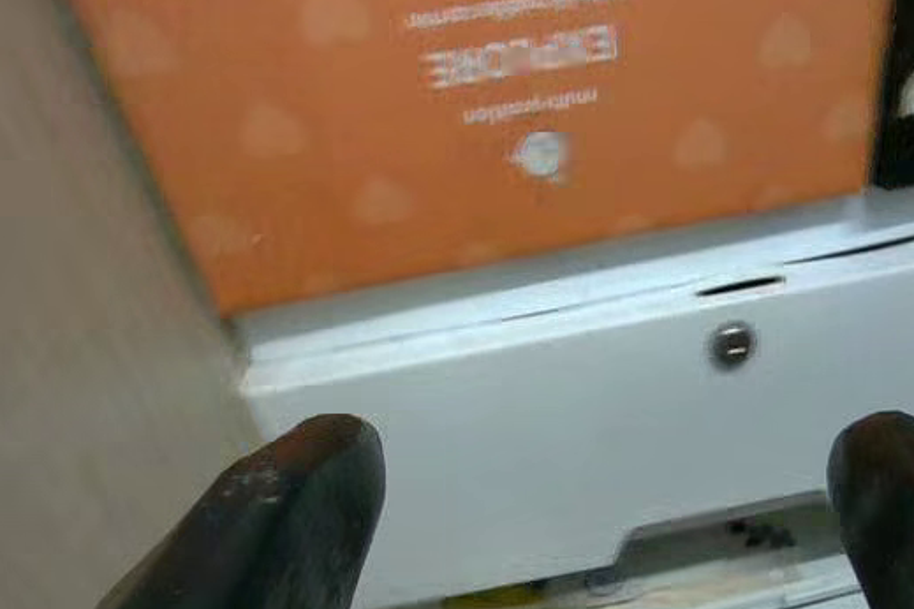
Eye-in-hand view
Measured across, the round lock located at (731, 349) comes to 20 millimetres.
